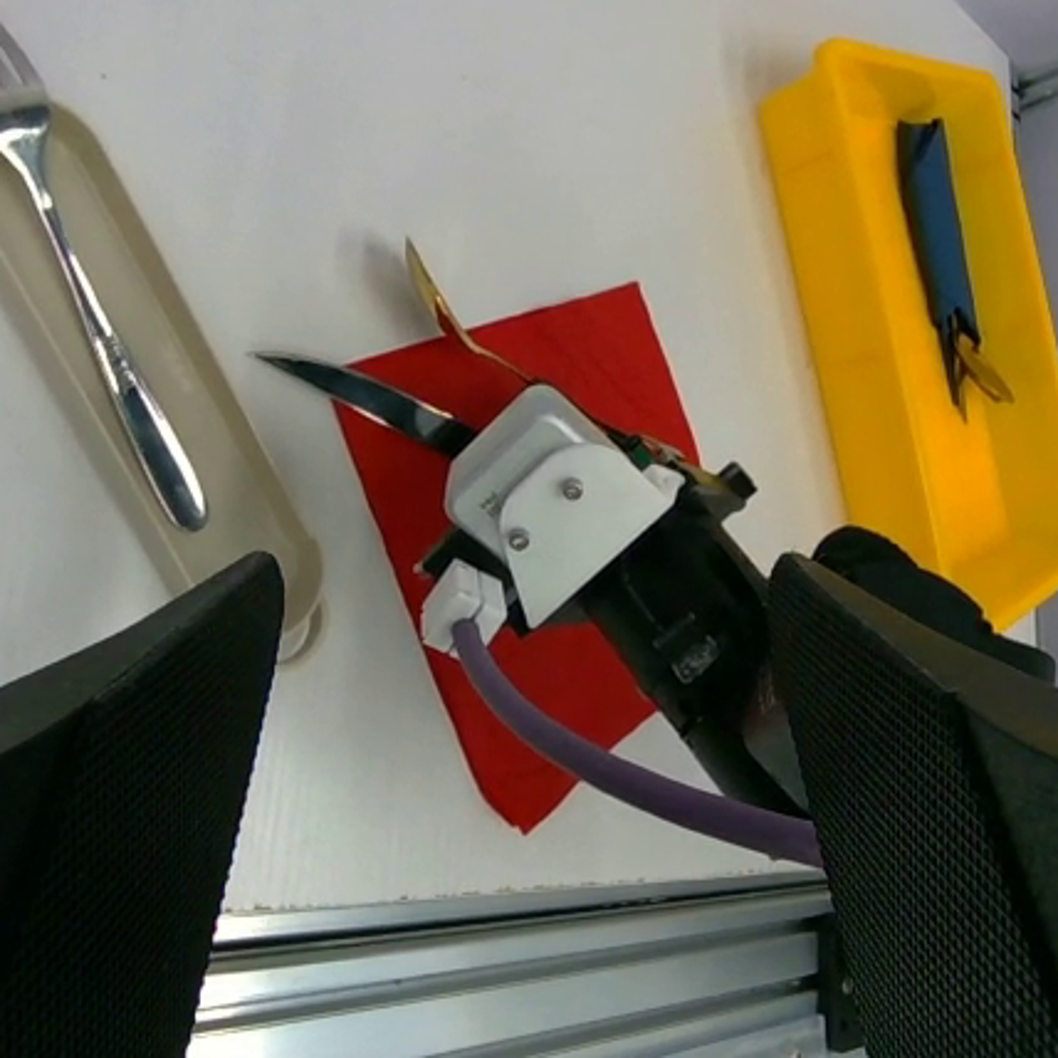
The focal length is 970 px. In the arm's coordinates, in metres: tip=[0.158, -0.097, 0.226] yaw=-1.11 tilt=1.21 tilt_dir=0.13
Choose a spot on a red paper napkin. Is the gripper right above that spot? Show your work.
Red paper napkin: at (594, 347)
Spot straight below the gripper: (90, 636)
Error right in the image ≈ 0.220 m
Error up in the image ≈ 0.146 m
Image right, in the arm's axes = (cos(yaw), sin(yaw)) = (cos(-1.11), sin(-1.11)) = (0.445, -0.896)
Image up, in the arm's axes = (-sin(yaw), cos(yaw)) = (0.896, 0.445)
Move = error right * image right + error up * image up = 0.220 * (0.445, -0.896) + 0.146 * (0.896, 0.445) = (0.229, -0.132) m
Goal = tip + move = (0.158, -0.097) + (0.229, -0.132) = (0.387, -0.229) m
Length of the move = sqrt(0.229^2 + (-0.132)^2) = 0.264 m
Lined up (within 0.02 m)? 0.264 >= 0.02, so no
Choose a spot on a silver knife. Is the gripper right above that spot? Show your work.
Silver knife: at (379, 401)
Spot straight below the gripper: (90, 636)
Error right in the image ≈ 0.099 m
Error up in the image ≈ 0.095 m
Image right, in the arm's axes = (cos(yaw), sin(yaw)) = (cos(-1.11), sin(-1.11)) = (0.445, -0.896)
Image up, in the arm's axes = (-sin(yaw), cos(yaw)) = (0.896, 0.445)
Move = error right * image right + error up * image up = 0.099 * (0.445, -0.896) + 0.095 * (0.896, 0.445) = (0.129, -0.046) m
Goal = tip + move = (0.158, -0.097) + (0.129, -0.046) = (0.287, -0.143) m
Length of the move = sqrt(0.129^2 + (-0.046)^2) = 0.137 m
Lined up (within 0.02 m)? 0.137 >= 0.02, so no
